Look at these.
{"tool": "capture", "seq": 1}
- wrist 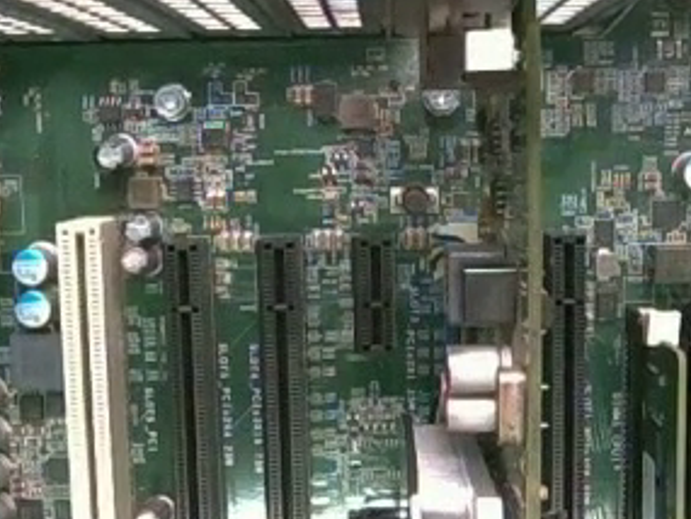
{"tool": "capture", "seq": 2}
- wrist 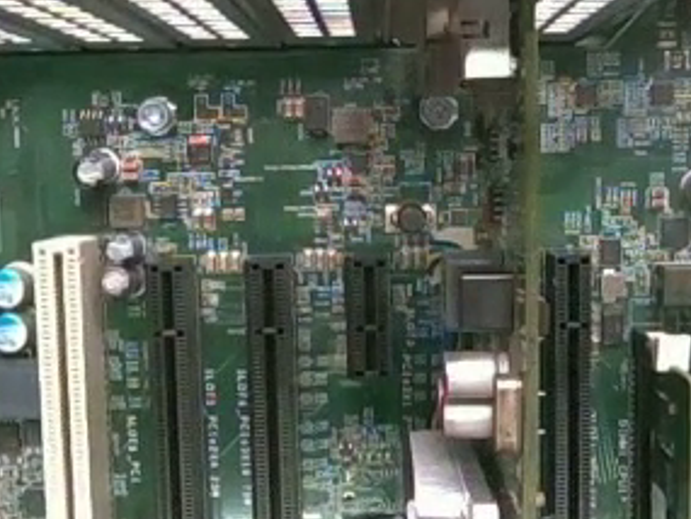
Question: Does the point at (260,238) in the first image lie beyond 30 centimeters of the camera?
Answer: no

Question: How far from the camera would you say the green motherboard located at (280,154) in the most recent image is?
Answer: roughly 20.0 centimeters

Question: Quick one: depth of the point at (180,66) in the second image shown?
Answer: roughly 19.9 centimeters

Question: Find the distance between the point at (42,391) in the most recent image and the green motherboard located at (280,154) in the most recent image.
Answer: roughly 6.7 centimeters

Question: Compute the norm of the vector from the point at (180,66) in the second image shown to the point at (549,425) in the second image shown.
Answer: roughly 10.8 centimeters

